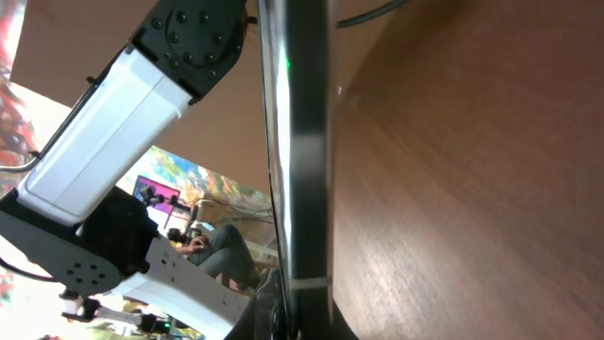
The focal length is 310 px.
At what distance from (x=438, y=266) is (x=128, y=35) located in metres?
0.802

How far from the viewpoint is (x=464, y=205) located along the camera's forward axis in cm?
39.9

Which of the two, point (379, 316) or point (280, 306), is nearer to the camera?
point (280, 306)

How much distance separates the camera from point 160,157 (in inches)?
95.72

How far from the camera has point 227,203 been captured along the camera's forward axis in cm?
268.0

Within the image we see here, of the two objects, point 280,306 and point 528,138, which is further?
point 528,138

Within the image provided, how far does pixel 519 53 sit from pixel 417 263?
317mm

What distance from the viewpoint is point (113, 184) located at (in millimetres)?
266

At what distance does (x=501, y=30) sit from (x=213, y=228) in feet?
6.962

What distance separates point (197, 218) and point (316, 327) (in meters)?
2.450

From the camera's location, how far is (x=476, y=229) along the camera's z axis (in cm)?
37.1

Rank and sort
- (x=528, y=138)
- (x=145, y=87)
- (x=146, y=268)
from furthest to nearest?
1. (x=528, y=138)
2. (x=146, y=268)
3. (x=145, y=87)

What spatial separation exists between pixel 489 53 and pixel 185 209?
235.4 centimetres

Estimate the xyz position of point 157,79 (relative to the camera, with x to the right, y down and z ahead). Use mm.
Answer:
(-101, -63, 214)

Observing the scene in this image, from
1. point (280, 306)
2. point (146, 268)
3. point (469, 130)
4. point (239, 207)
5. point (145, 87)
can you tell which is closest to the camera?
point (280, 306)

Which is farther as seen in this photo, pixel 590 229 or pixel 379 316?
pixel 379 316

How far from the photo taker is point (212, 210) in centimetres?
250.9

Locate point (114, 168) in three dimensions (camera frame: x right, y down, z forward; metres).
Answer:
(-0.154, -0.002, 0.251)

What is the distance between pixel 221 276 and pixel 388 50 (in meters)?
1.446

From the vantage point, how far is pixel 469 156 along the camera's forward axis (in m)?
0.421

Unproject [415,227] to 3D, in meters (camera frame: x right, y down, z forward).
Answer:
(0.167, 0.084, 0.456)

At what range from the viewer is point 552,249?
11.66 inches

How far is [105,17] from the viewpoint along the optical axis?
698mm
